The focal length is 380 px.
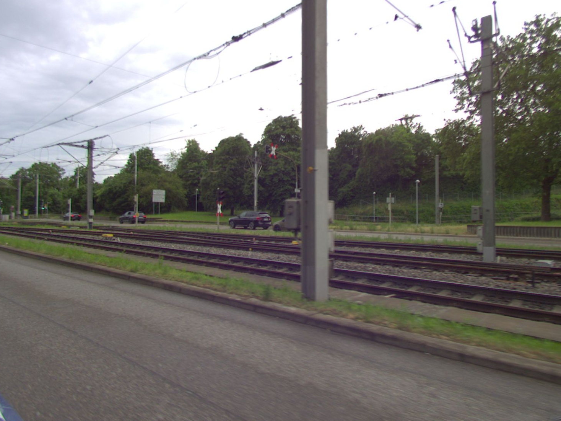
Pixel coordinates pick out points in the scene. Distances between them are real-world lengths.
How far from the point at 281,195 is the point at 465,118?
26.4 m

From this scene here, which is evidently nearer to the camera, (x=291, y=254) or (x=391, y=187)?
(x=291, y=254)

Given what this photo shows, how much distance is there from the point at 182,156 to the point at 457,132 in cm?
5600

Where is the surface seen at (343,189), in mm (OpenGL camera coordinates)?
(10117, 3302, -61162)

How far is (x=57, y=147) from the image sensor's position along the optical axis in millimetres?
32309

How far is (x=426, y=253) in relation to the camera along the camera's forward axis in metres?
14.4

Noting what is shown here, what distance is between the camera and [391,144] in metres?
57.6

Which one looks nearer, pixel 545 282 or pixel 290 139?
pixel 545 282

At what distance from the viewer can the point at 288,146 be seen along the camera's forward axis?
184 ft

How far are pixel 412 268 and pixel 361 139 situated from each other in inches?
2160

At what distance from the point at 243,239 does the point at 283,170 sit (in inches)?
1191

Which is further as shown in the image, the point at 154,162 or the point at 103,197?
the point at 154,162

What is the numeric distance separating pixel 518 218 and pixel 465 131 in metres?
32.0

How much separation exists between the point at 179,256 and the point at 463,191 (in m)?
55.0

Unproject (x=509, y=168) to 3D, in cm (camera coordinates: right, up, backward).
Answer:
(1824, 328, -2988)

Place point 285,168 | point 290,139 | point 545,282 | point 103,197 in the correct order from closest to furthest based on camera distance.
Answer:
point 545,282 < point 285,168 < point 290,139 < point 103,197

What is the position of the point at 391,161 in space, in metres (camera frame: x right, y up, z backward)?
(16.59, 7.11, -56.57)

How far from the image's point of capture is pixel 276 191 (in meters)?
52.9

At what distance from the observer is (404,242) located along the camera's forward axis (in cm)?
1839

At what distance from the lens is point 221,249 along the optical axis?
17020 millimetres

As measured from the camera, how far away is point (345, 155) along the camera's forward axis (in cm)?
6491

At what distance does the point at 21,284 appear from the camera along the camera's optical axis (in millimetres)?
8457

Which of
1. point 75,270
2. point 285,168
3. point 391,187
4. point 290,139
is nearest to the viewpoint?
point 75,270
